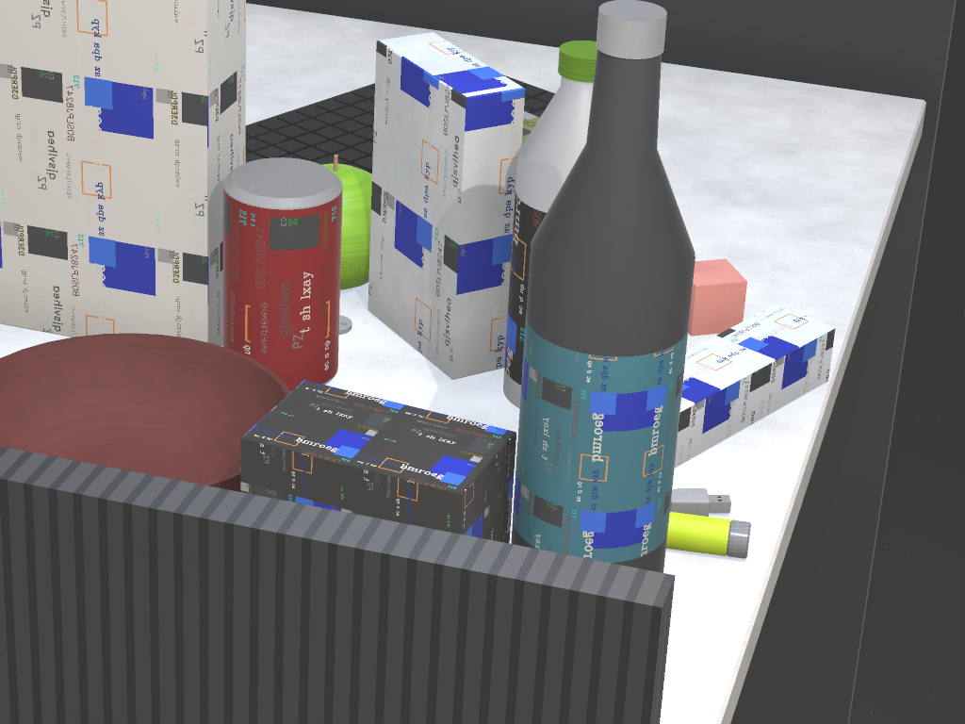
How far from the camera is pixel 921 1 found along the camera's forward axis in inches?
70.44

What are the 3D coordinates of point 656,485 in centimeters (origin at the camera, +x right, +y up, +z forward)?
(8.2, -5.8, 111.4)

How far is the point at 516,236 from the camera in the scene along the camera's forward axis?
1.303 meters

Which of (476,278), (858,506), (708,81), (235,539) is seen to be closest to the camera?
(235,539)

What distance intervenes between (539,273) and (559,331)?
0.028 meters

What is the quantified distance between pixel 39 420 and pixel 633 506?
13.70 inches

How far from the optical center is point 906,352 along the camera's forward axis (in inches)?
115.49

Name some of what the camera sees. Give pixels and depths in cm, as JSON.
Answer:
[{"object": "bowl", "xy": [137, 403], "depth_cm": 128.9}, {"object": "bottle", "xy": [607, 323], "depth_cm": 106.2}]

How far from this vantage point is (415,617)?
0.762 m

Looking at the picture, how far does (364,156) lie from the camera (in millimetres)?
1618

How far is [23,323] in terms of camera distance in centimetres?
139.4

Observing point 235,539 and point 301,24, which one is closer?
point 235,539

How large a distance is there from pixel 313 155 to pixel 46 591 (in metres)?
0.845

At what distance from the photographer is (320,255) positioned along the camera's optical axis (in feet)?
4.274

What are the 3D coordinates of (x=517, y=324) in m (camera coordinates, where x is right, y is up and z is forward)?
(0.020, 0.021, 1.320)

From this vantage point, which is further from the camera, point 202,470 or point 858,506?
point 858,506

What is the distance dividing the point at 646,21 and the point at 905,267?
90.6 cm

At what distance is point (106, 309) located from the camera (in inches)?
54.06
